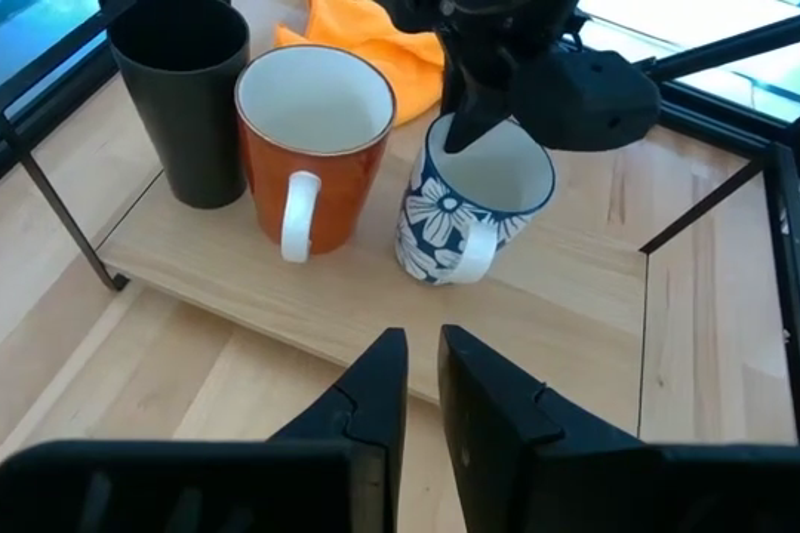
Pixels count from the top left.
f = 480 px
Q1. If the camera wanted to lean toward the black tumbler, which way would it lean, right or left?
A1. Left

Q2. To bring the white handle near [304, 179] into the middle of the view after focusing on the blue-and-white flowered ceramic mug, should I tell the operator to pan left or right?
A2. Left

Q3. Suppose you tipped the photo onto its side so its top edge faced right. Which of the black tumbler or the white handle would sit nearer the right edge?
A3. The black tumbler

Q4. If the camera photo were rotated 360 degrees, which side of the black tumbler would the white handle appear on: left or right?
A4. Right

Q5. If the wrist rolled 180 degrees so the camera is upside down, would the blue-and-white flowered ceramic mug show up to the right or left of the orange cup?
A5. Left

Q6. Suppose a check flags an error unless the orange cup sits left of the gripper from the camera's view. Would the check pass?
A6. Yes

